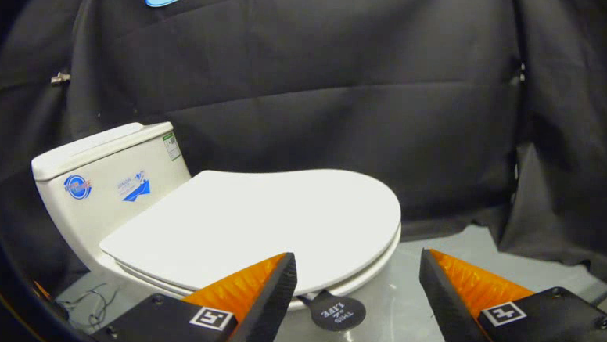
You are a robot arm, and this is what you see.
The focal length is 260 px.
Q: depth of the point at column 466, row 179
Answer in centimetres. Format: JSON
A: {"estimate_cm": 75.0}
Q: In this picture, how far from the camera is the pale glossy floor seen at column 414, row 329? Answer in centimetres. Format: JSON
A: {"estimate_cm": 41.4}
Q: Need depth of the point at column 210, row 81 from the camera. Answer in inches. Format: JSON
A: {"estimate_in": 28.2}
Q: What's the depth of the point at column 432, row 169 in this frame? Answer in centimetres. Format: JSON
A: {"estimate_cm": 74.7}
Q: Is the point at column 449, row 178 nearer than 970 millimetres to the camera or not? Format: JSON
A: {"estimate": true}
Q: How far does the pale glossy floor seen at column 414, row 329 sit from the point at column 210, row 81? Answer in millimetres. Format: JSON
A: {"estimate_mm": 922}
